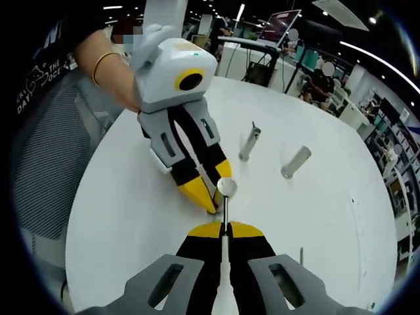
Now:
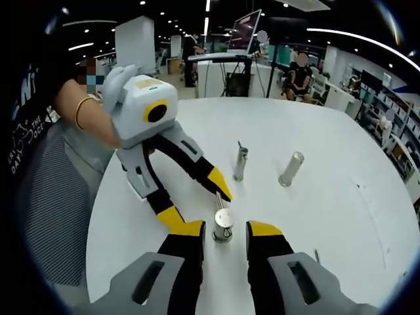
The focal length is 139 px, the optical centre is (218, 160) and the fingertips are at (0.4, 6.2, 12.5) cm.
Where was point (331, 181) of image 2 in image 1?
[329, 187]
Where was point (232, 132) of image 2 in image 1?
[248, 115]
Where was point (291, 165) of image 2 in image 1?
[296, 158]
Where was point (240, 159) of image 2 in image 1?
[251, 138]
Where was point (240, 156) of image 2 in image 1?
[252, 135]
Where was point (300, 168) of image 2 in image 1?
[304, 164]
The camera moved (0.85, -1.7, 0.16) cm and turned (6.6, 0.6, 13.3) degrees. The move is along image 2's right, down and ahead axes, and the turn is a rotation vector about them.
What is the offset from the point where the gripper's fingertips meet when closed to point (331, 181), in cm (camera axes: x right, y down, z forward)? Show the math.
Same point in image 1: (329, 187)
Lens distortion: too large to triangulate
Depth by eye ≈ 22.5 cm
Right of the camera ≈ 24.5 cm
Down from the camera ≈ 4.7 cm
From the fingertips = (right, down, depth) - fingertips = (24.5, 4.7, 22.5) - (0.4, 6.2, 12.5) = (24.1, -1.5, 10.0) cm
Between the fingers? no
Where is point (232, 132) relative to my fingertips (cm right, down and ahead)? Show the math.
Same point in image 1: (248, 115)
Lens distortion: small
Corrected for the turn = (248, 115) rotated by (-6.6, -0.6, -13.3) degrees = (237, 127)
Parallax in x = 237 - 232 = 5 px, too small to triangulate
Depth by eye ≈ 33.1 cm
Right of the camera = (x - centre x) × depth / focal length = (232 - 218) × 33.1 / 139 = 3.3 cm
Down from the camera = (y - centre y) × depth / focal length = (132 - 160) × 33.1 / 139 = -6.7 cm
From the fingertips = (right, down, depth) - fingertips = (3.3, -6.7, 33.1) - (0.4, 6.2, 12.5) = (2.9, -12.9, 20.6) cm
Between the fingers? no
